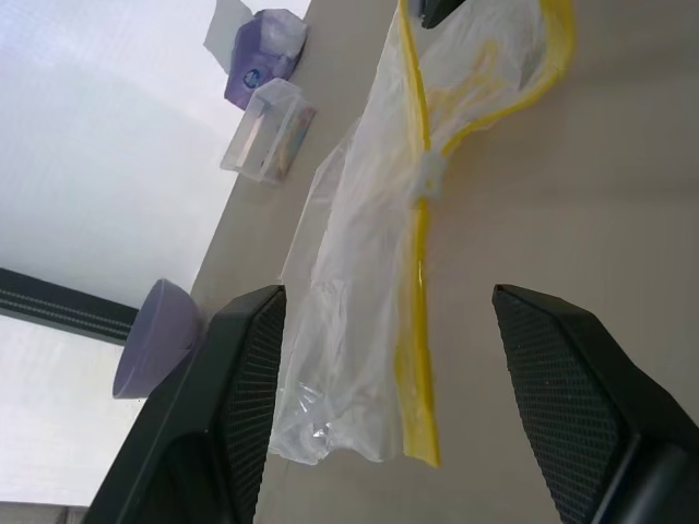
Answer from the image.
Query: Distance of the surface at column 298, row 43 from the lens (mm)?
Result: 539mm.
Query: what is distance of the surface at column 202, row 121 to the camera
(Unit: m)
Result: 0.756m.
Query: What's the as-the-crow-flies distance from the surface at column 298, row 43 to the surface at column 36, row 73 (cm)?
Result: 43.1cm.
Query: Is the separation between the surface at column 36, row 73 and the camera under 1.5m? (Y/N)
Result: Y.
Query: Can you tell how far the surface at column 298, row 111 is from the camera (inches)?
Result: 16.2in.
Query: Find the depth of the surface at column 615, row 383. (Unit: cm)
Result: 6.3cm.
